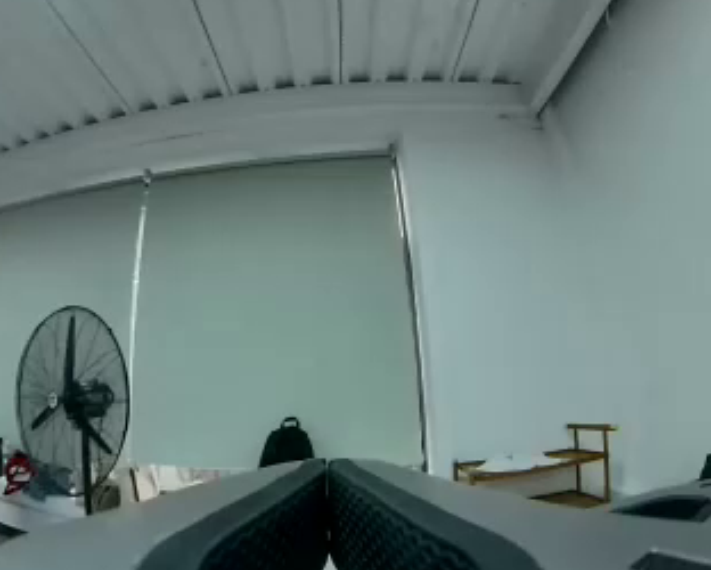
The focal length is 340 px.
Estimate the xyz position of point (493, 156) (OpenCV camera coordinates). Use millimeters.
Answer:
(845, -781, 1979)

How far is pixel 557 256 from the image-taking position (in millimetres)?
1821

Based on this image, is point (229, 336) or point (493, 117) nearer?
point (229, 336)

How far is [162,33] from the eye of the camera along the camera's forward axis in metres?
1.35

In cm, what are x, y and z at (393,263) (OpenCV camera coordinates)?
(21.5, -12.3, 195.2)

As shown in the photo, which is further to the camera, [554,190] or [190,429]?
[554,190]

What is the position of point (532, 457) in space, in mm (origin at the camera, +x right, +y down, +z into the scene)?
(806, 762, 1375)

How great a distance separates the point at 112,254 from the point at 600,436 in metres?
2.91

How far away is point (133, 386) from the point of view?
1666 mm

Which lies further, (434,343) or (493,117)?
(493,117)

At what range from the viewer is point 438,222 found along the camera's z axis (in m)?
1.83

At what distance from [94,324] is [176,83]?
4.917 ft

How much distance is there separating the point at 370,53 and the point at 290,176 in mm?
863

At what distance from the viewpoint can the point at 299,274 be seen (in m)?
1.90

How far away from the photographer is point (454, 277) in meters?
1.75

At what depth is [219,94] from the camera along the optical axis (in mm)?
1871

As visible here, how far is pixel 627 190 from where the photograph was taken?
140.3cm

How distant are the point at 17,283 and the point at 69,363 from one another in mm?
1488

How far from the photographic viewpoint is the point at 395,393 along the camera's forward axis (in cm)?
176.5

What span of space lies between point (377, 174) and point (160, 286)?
1.49 metres

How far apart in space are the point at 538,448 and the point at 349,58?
7.531 feet
